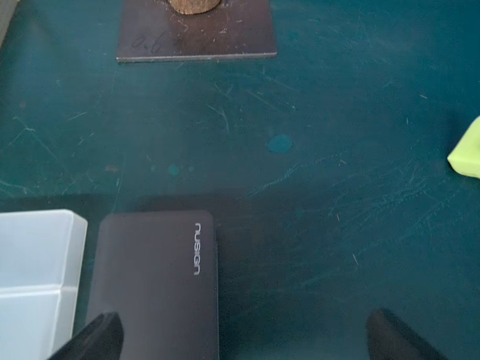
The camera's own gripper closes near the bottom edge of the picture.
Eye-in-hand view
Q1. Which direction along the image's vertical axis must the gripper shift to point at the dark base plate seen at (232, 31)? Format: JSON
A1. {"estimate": "up"}

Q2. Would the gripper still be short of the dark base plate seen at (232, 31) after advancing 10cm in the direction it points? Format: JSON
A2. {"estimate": true}

